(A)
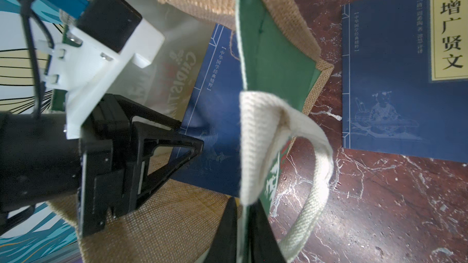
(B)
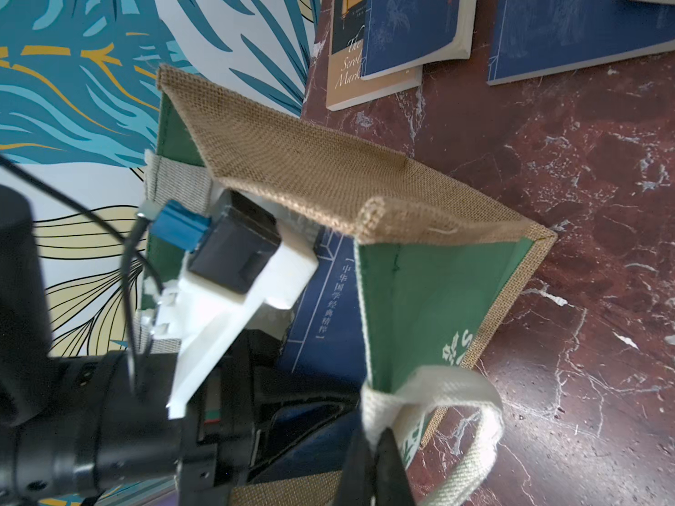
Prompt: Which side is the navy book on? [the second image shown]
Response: Right

